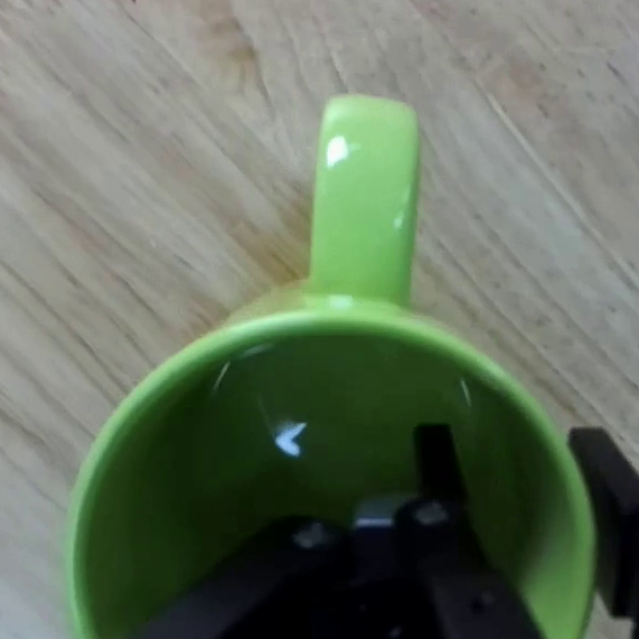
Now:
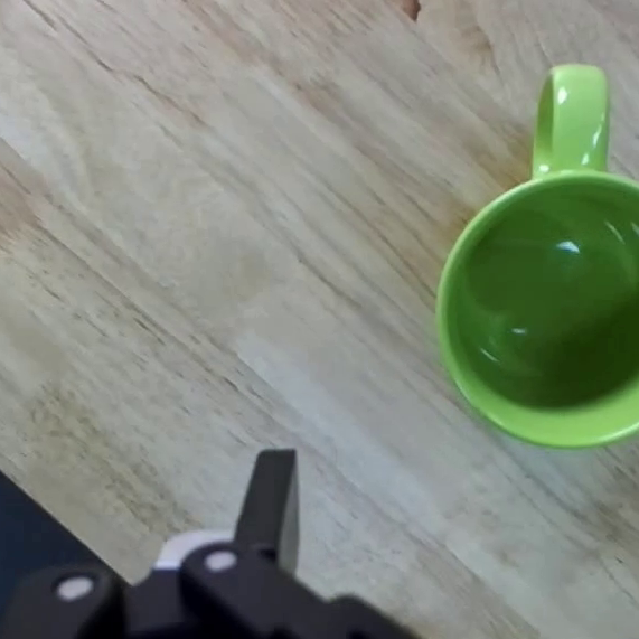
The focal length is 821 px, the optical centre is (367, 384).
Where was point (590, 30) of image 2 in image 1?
[411, 46]
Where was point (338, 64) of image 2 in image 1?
[6, 57]
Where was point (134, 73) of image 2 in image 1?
out of view
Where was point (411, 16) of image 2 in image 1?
out of view
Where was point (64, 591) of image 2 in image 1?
on the gripper
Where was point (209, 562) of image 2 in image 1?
on the gripper
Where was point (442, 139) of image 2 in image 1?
[176, 193]
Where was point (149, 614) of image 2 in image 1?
on the gripper
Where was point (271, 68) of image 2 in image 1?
out of view
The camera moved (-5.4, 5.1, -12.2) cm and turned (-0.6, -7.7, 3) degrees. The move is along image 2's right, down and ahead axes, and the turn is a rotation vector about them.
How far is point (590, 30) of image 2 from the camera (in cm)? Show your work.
Match in image 1: (411, 46)
Lens distortion: small
Without the rotation = (411, 46) rotated by (0.6, 7.7, -3) degrees = (505, 26)
Disparity in x = 505 − 590 = -85 px
Pixels from centre = 505 − 367 = 138 px
Depth = (focal length × move right − pixels from centre × move ahead) / disparity = (821 × (-5.4) − 138 × (-12.2)) / (-85) = (-4433.4 − (-1683.6)) / (-85) = -2749.8 / (-85) = 32.4 cm
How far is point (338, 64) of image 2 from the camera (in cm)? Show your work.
Match in image 1: (6, 57)
Lens distortion: small
Without the rotation = (6, 57) rotated by (0.6, 7.7, -3) degrees = (114, 79)
Disparity in x = 114 − 338 = -224 px
Pixels from centre = 114 − 367 = -253 px
Depth = (focal length × move right − pixels from centre × move ahead) / disparity = (821 × (-5.4) − (-253) × (-12.2)) / (-224) = (-4433.4 − 3086.6) / (-224) = -7520 / (-224) = 33.6 cm
